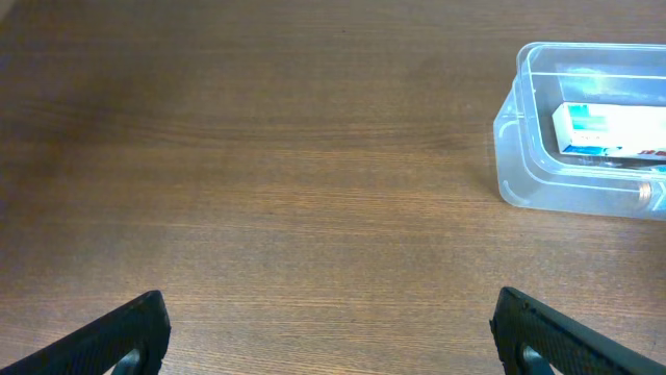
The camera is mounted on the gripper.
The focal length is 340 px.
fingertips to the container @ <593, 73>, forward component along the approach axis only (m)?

0.277

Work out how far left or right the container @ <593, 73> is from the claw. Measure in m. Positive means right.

0.257

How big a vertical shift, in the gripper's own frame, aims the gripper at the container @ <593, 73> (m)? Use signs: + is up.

0.029

